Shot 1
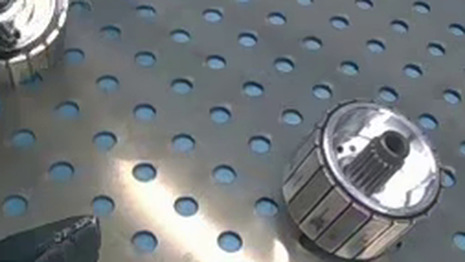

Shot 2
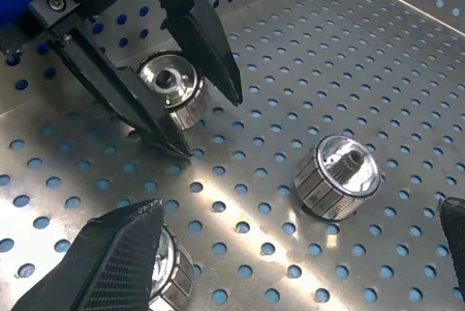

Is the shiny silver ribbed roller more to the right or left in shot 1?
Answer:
right
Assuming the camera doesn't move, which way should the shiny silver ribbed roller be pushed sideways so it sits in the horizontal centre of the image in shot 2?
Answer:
left
